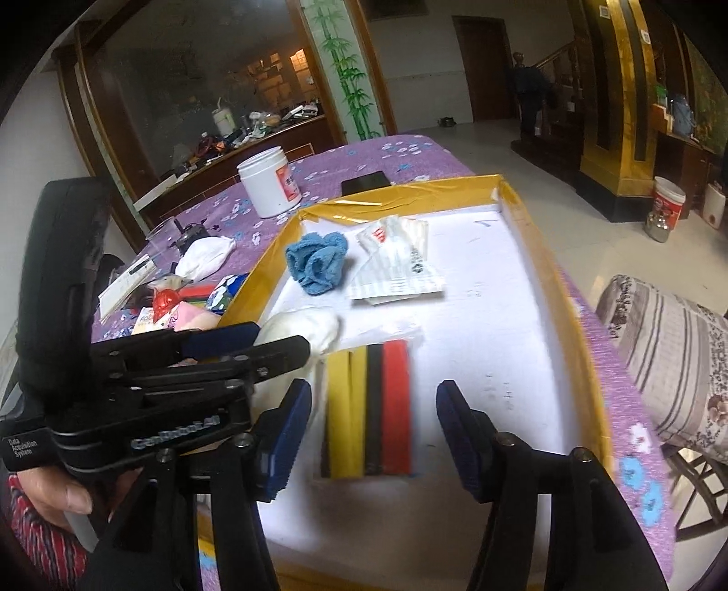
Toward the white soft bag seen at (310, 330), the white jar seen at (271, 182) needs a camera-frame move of 4.8 inches to the right, 8.9 inches down and 8.6 inches back.
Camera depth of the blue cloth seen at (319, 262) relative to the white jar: closer.
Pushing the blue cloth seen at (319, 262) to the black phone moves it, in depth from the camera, farther
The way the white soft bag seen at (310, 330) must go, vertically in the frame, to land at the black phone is up.
